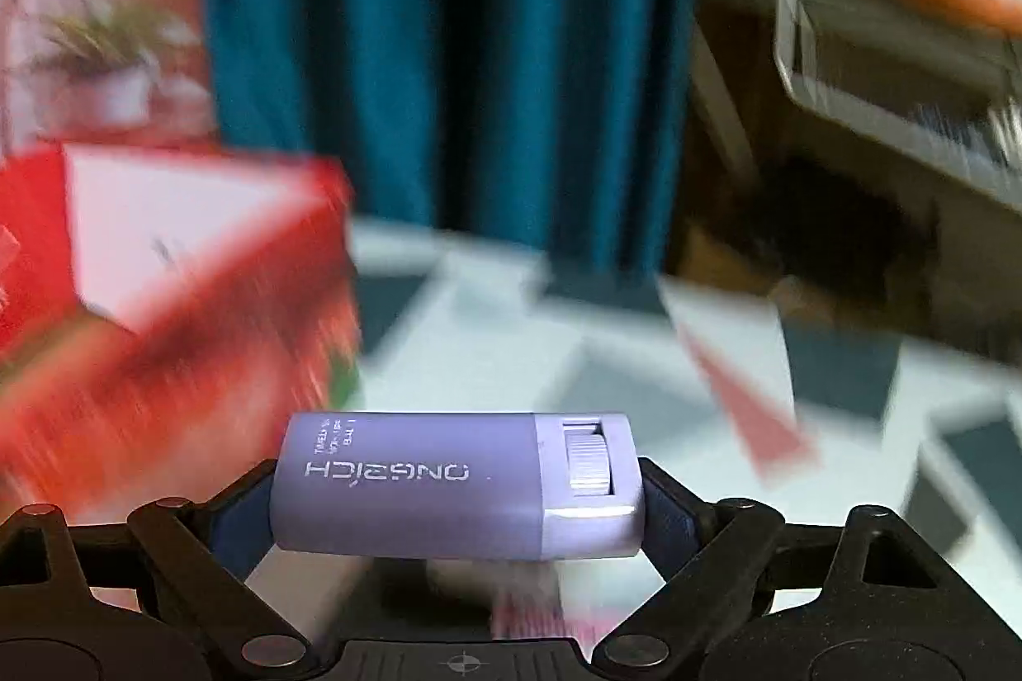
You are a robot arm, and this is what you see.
Find the distance between the lavender plastic case at (455, 484) and the camera. Answer in a sentence.
Answer:
Its depth is about 12.1 cm.
depth from camera for the patterned desk at (898, 409)
Answer in a sentence.
Answer:
It's roughly 33.2 cm from the lens.
I'd like the real length of the lavender plastic case at (455, 484), please. Tell me briefly.
Answer:
Maybe 7.5 cm.
Order the ribbed wheel at (589, 457) and the red cardboard box at (72, 326) by distance to the camera: which is closest? Answer in a sentence.
Answer:
That's the ribbed wheel.
